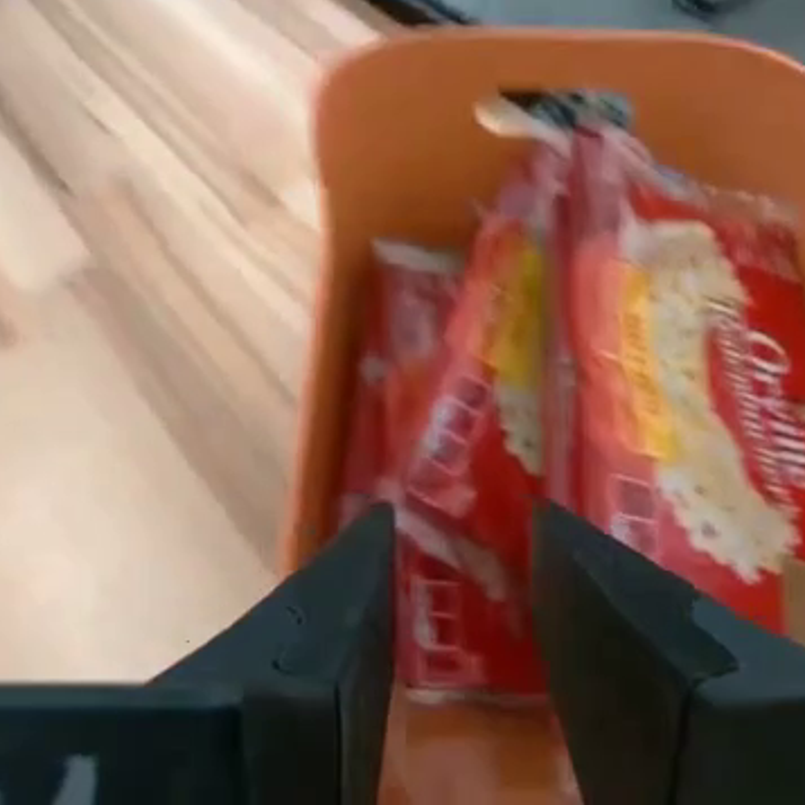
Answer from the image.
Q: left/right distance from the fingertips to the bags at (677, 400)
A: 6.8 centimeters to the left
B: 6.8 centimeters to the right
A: B
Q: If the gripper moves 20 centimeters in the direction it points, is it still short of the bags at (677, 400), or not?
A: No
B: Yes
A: A
